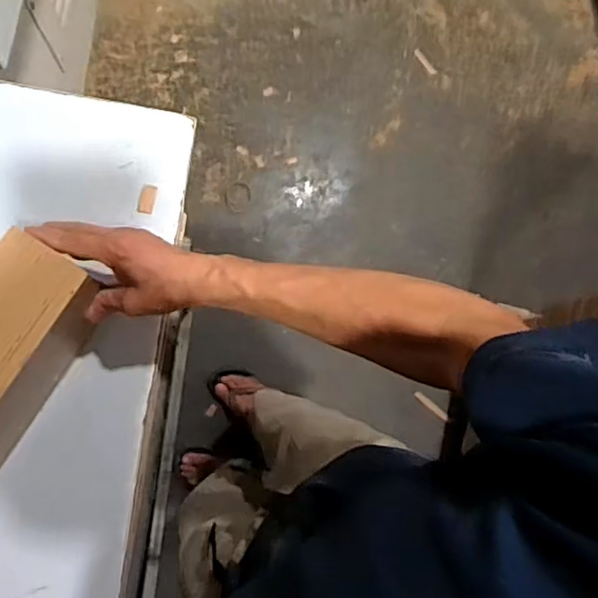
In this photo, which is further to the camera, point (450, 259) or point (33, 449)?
point (450, 259)

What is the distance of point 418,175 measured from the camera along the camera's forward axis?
5.408 feet

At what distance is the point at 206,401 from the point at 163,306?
3.291 ft

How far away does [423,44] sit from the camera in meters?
1.71

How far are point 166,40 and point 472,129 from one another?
871 mm

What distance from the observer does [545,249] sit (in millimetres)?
1765

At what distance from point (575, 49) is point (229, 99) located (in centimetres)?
105.6

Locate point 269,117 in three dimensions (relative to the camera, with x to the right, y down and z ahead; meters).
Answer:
(-0.079, -0.491, 1.629)

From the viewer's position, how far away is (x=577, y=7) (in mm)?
1842

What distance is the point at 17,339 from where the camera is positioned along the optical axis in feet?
1.57

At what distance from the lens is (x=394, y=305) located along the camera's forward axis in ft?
1.53

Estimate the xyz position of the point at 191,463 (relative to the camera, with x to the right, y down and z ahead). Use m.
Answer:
(-0.265, 0.406, 1.489)

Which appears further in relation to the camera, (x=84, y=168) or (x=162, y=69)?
(x=162, y=69)

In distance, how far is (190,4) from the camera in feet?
5.33

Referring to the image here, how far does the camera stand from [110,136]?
65.2cm

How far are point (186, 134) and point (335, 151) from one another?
3.419 feet

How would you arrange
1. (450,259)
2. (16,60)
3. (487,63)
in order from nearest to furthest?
(16,60) → (450,259) → (487,63)

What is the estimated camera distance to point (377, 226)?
5.289 feet

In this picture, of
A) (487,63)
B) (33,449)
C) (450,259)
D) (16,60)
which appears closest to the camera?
(33,449)

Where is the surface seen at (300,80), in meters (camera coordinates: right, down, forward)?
(0.005, -0.595, 1.643)

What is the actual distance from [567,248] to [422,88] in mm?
624

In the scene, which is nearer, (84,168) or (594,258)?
(84,168)

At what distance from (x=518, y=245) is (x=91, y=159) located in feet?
4.65
